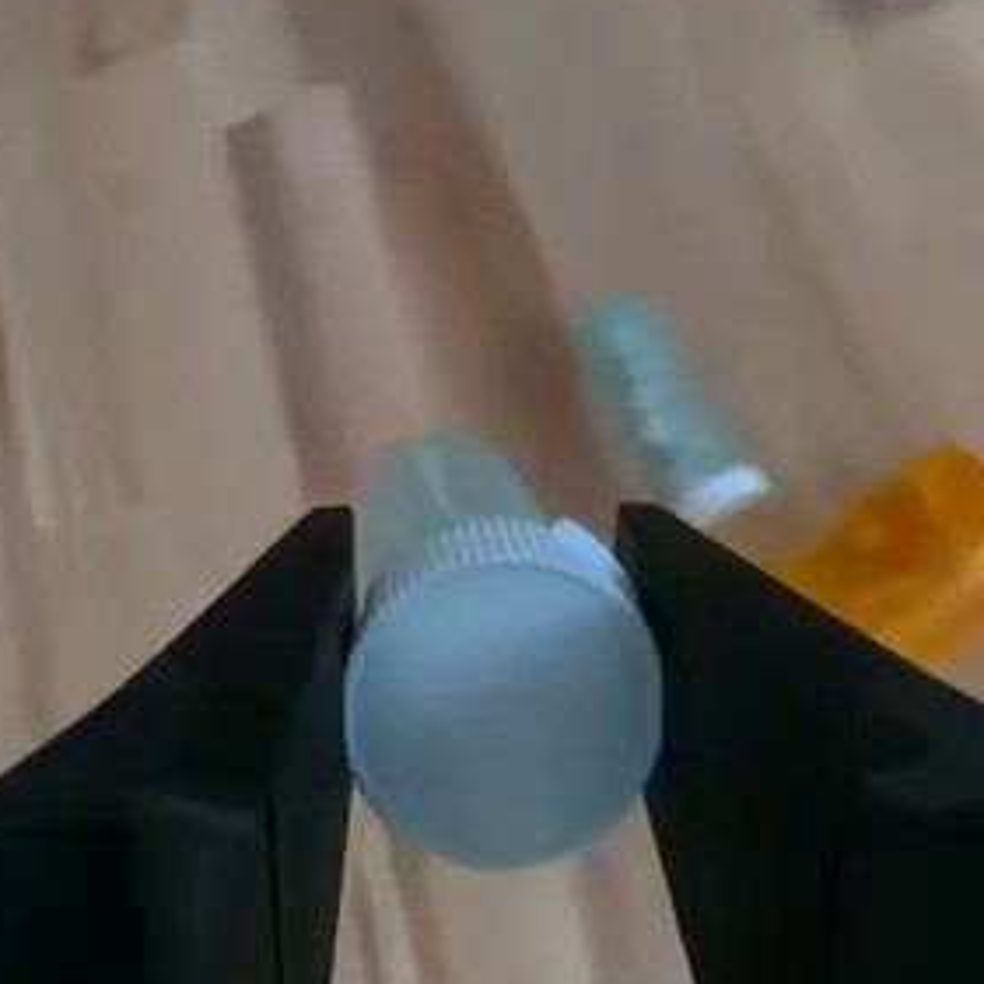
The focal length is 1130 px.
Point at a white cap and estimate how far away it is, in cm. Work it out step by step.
Location: (502, 677)
Edges: (502, 520), (502, 866)
Apparent size = 866 - 520 = 346 px
Actual size: about 2.6 cm
Distance = focal length * actual size / apparent size = 1130 * 2.6 / 346 = 8.5 cm
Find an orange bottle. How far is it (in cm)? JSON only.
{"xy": [922, 565], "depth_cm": 27.2}
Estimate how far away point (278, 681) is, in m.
0.071
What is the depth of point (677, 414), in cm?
30.8
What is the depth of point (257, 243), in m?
0.360
